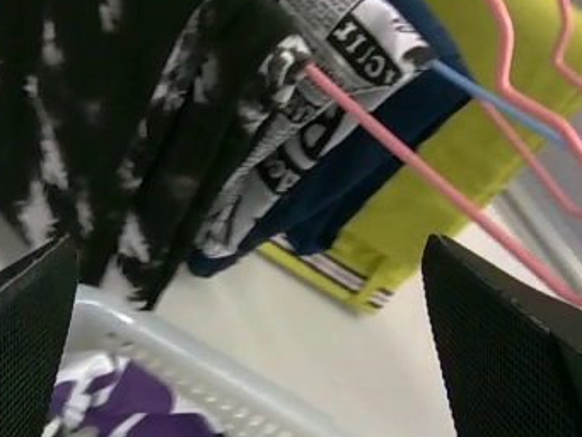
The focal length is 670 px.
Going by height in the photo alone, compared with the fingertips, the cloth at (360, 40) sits higher.
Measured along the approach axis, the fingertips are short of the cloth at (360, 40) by 17.4 cm.
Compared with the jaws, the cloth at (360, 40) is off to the right.
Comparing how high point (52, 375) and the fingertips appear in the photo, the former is lower.
